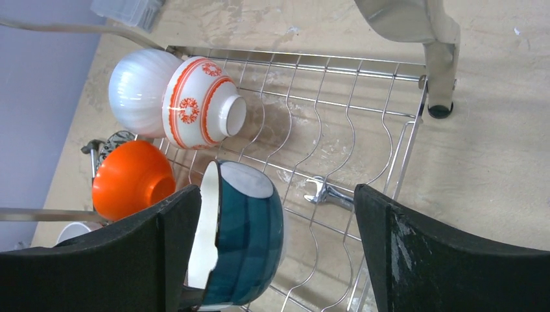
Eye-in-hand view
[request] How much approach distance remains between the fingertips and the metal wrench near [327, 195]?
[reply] 0.095m.
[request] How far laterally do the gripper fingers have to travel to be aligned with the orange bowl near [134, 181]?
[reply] 0.176m to the left.
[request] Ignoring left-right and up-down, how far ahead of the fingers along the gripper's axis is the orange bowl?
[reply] 0.112m.
